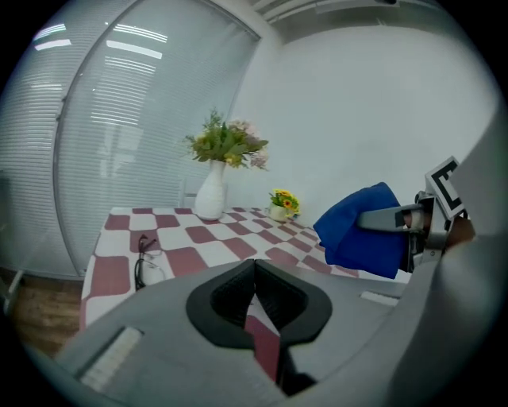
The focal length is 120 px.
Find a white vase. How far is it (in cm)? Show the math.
Pixel: (209, 207)
Edges: (209, 172), (209, 219)
Apparent span = 219 - 172 = 47 px
Actual span ≈ 15.7 cm
Depth = focal length * actual span / apparent span = 120 * 15.7 / 47 = 40.1 cm
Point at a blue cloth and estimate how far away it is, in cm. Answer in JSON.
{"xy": [350, 246], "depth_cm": 16.0}
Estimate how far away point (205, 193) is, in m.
0.371
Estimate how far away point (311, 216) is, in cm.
61.7
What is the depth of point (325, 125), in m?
0.557
